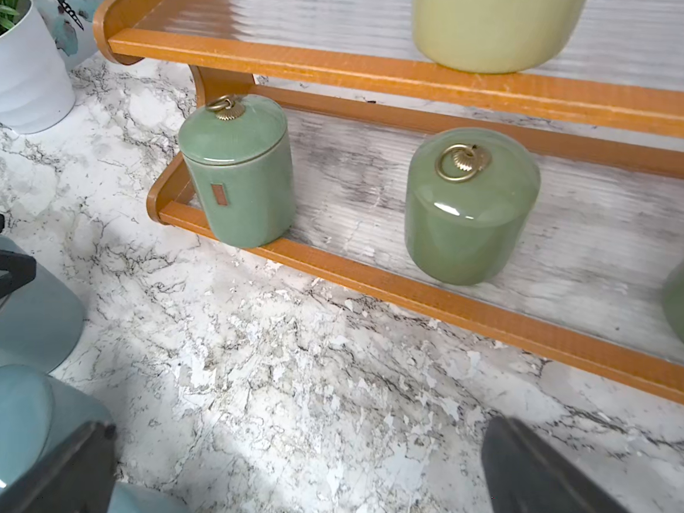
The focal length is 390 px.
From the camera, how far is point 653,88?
17.9cm

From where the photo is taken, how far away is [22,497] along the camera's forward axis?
0.215ft

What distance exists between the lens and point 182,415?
10.80 inches

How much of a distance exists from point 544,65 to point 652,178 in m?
0.213

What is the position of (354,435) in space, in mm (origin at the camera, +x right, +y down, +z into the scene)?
(6, 106, 266)

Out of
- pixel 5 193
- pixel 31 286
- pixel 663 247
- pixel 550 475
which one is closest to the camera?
pixel 550 475

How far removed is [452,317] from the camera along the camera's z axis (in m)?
0.278

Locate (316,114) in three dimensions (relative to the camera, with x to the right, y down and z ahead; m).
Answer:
(-0.028, -0.143, 0.410)

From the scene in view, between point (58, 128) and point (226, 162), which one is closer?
point (226, 162)

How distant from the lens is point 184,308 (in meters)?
0.316

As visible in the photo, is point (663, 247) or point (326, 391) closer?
point (326, 391)

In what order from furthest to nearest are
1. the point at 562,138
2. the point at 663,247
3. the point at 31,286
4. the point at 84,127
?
the point at 84,127 → the point at 562,138 → the point at 663,247 → the point at 31,286

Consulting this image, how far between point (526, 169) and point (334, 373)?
0.564 feet

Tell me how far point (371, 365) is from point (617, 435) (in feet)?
0.471

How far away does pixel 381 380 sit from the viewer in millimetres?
283

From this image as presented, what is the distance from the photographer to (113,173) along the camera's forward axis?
0.401 meters

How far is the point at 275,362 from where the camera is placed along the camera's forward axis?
0.291 metres

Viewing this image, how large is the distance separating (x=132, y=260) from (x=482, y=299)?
295 mm

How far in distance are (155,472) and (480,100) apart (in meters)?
0.284

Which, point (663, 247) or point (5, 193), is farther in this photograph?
point (5, 193)

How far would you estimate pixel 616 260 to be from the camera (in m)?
0.317

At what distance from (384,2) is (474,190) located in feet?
0.415

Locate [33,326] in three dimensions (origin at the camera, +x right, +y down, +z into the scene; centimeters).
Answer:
(-21.4, 4.5, 25.0)
